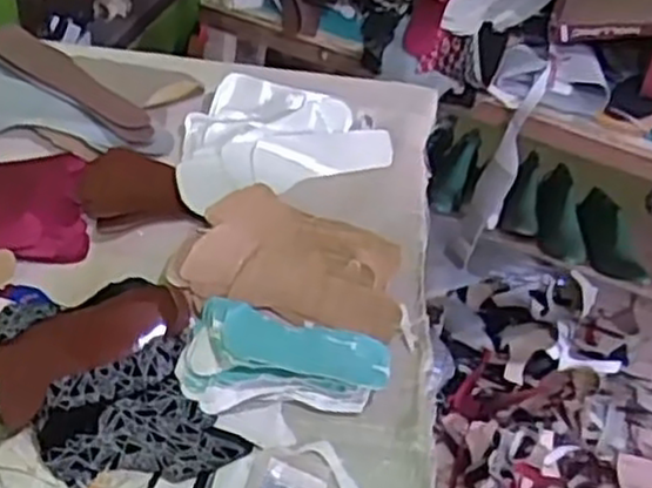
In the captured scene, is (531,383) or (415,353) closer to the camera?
(415,353)

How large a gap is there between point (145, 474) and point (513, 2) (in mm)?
980

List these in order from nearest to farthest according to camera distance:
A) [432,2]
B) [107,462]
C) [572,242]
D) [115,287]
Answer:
[107,462], [115,287], [432,2], [572,242]

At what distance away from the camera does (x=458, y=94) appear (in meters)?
1.322

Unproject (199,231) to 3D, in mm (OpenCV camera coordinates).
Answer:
(-129, -13, 873)

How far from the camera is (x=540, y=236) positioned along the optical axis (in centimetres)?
173.6

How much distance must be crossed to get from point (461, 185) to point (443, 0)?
1.555 ft

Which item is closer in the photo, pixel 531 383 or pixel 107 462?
pixel 107 462

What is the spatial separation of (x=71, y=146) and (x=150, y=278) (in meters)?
0.198

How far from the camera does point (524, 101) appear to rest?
1.322 metres

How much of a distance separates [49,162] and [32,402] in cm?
31.1

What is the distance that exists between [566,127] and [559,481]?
2.259 feet

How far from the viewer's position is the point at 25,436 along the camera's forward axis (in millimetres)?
729

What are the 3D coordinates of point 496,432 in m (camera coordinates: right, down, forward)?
(0.323, 0.362, 1.705)

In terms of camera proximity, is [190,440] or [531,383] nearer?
[190,440]

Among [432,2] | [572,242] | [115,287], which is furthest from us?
[572,242]

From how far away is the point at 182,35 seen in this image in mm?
2017

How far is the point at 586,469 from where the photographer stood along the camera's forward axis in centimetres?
168.4

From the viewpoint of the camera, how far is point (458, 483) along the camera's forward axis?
64.15 inches

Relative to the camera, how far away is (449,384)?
1.737 meters

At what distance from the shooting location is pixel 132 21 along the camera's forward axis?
187.6cm

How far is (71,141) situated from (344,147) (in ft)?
1.026

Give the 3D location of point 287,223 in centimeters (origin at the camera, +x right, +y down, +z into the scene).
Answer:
(-4.1, -2.1, 90.3)
